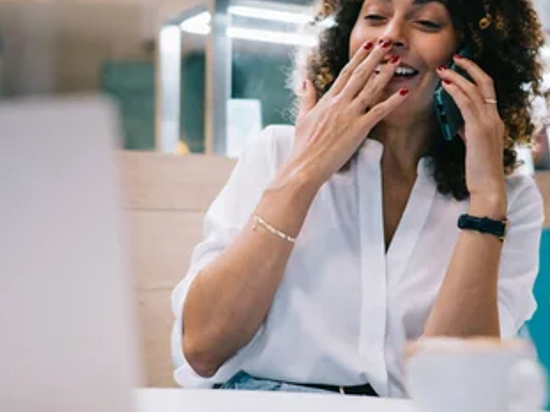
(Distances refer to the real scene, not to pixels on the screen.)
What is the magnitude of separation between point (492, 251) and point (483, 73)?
35cm

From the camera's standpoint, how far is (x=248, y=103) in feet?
6.58

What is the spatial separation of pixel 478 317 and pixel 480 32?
0.58 metres

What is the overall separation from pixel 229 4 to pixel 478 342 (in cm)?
152

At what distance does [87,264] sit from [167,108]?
166 centimetres

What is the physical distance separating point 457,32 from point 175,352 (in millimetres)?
738

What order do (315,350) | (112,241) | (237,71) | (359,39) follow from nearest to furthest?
(112,241), (315,350), (359,39), (237,71)

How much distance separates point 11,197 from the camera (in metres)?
0.42

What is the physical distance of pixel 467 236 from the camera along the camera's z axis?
49.0 inches

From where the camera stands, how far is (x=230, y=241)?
4.25 ft

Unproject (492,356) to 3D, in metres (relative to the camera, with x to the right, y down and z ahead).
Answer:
(0.16, 0.11, 0.62)

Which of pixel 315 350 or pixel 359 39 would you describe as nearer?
pixel 315 350

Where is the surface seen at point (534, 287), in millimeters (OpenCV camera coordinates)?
(476, 149, 1582)

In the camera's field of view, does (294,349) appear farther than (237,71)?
No

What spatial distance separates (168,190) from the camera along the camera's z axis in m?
1.87

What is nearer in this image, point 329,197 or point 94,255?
point 94,255

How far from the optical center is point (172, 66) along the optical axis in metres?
2.06

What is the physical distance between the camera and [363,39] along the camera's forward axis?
147 centimetres

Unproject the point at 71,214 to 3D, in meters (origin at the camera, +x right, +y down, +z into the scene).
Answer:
(-0.10, 0.00, 0.41)

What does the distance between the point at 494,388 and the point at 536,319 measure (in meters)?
1.01

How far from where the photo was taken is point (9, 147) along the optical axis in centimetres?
41

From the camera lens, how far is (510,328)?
1.35 m

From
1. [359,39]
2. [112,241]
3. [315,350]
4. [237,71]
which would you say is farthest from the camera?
[237,71]
